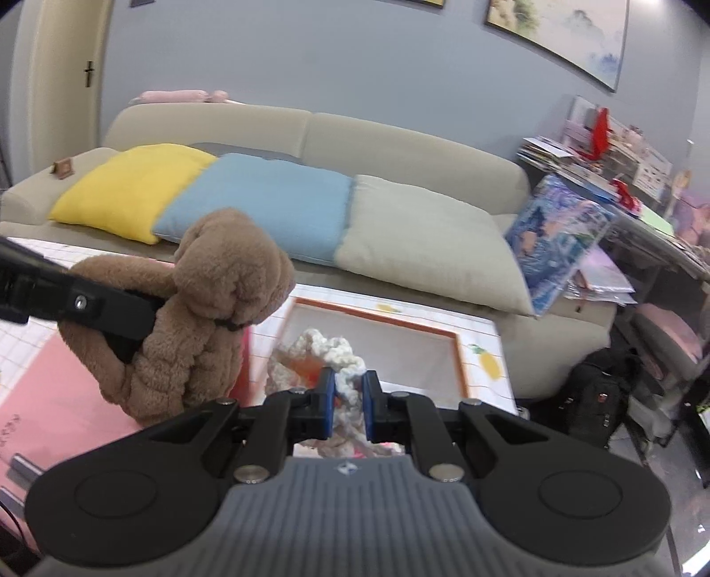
Q1. What is the depth value of point (468,160), in cm? Return JSON.
A1. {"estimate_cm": 120.6}

Q2. Next: point (540,368) or point (528,81), which is closer to the camera? Return JSON.
A2. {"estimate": "point (540,368)"}

Q3. How much more remote from the camera is point (335,122) than point (310,279), in cm? Return JSON.
A3. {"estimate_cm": 49.5}

Q4. Camera distance of point (301,117), in cm? Return JSON.
A4. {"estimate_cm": 116.3}

Q5. Estimate the camera's range to point (331,364). (Unit: cm) Return JSON.
A5. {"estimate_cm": 13.9}

